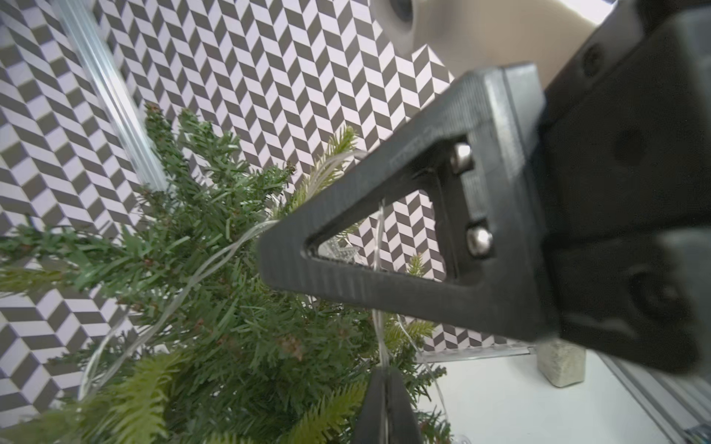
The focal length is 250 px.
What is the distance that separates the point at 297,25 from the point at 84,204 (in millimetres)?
427

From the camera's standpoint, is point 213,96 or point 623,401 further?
point 213,96

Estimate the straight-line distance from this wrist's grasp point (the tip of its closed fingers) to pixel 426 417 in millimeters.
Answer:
113

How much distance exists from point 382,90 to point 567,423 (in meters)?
0.499

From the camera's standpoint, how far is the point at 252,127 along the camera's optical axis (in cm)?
44.7

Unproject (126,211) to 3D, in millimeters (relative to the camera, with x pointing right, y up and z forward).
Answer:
(-418, 25, 438)

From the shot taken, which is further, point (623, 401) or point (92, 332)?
point (92, 332)

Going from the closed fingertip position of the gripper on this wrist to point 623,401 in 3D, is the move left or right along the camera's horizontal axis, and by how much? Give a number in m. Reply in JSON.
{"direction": "right", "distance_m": 0.330}

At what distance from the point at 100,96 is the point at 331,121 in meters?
0.391

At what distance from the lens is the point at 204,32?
1.331 feet

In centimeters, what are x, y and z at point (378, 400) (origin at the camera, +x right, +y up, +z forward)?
(0.5, -4.8, 7.3)

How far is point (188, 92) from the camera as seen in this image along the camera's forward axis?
0.438 metres

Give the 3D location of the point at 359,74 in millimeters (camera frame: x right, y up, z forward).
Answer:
(-5, 229, 400)

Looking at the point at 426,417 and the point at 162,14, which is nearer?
the point at 426,417

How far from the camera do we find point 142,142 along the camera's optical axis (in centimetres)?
45.1

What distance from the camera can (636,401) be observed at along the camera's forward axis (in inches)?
12.13

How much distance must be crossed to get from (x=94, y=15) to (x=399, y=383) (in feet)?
2.234

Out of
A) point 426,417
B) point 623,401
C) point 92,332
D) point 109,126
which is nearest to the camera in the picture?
point 426,417

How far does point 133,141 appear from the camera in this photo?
1.458 feet

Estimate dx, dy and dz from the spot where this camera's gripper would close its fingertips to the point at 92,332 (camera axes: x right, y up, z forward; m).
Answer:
(-0.396, -0.096, 0.268)

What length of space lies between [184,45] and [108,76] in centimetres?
14.7

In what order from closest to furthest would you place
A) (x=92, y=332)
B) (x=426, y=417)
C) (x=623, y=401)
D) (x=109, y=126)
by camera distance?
1. (x=426, y=417)
2. (x=623, y=401)
3. (x=92, y=332)
4. (x=109, y=126)

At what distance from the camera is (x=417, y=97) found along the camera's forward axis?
0.402 meters

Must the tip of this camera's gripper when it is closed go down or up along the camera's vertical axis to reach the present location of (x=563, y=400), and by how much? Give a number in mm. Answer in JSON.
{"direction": "down", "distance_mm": 168}

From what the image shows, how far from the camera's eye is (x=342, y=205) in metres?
0.072

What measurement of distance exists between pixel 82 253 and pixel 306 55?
1.288ft

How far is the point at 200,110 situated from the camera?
0.446m
